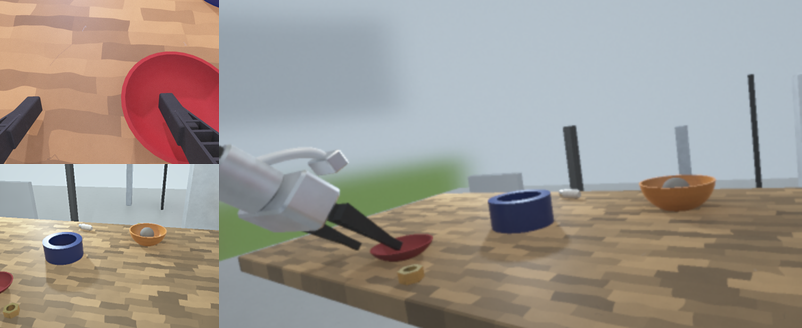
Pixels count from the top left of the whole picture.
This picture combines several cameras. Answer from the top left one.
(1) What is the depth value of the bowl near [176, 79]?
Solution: Roughly 152 mm
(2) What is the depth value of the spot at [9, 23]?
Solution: Roughly 181 mm
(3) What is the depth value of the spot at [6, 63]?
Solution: Roughly 159 mm
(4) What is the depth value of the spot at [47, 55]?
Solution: Roughly 165 mm
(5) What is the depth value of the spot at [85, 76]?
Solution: Roughly 155 mm
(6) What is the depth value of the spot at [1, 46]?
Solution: Roughly 168 mm
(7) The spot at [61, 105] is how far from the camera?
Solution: Roughly 143 mm
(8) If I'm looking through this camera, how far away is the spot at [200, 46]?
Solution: Roughly 176 mm
